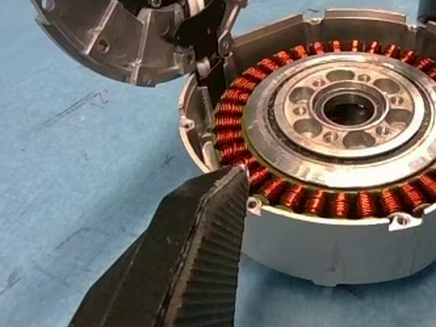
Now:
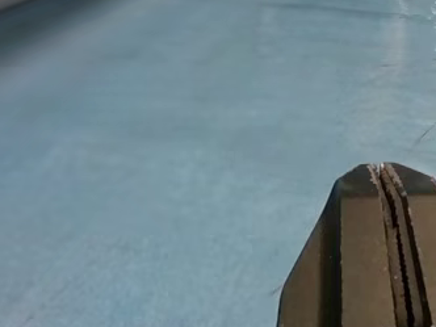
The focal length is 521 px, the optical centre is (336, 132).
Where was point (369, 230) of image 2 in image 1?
on the gripper
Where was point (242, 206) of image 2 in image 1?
out of view
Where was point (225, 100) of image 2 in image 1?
out of view
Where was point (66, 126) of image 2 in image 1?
out of view
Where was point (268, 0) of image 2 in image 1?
out of view
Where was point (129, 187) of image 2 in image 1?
out of view
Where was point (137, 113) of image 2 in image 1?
out of view
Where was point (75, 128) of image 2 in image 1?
out of view
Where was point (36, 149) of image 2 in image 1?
out of view
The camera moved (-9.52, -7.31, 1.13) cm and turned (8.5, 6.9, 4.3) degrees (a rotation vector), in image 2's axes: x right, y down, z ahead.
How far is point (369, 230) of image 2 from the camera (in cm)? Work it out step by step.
Same point in image 1: it moves with the camera, so can't triangulate
Estimated depth ≈ 7.5 cm
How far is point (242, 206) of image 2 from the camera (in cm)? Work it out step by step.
Same point in image 1: out of view, so can't triangulate
Estimated depth ≈ 26.4 cm
